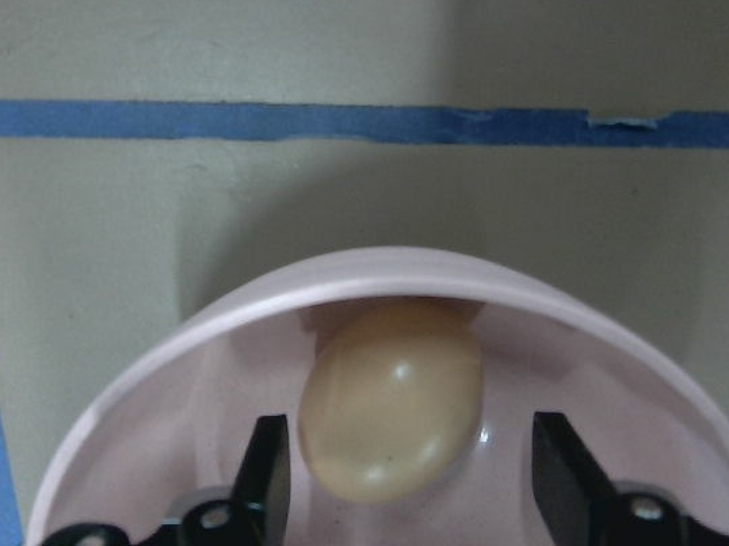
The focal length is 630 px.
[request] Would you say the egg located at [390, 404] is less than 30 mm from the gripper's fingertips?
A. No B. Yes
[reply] B
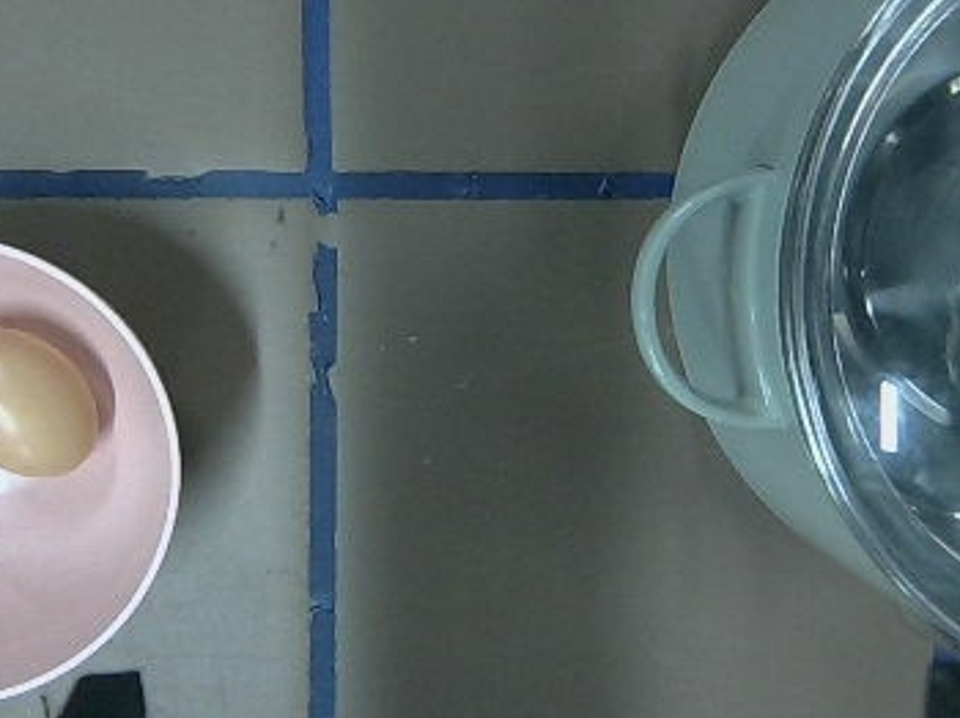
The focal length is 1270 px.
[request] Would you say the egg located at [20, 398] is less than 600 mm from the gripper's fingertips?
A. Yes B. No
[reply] A
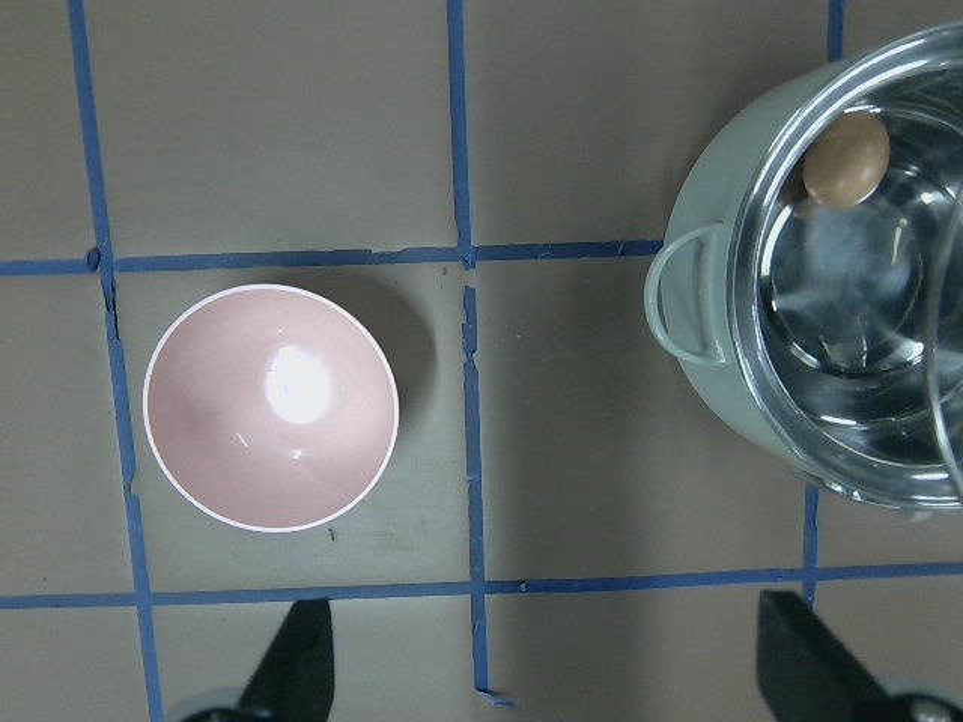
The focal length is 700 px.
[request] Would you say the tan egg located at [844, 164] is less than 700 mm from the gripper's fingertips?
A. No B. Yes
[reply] B
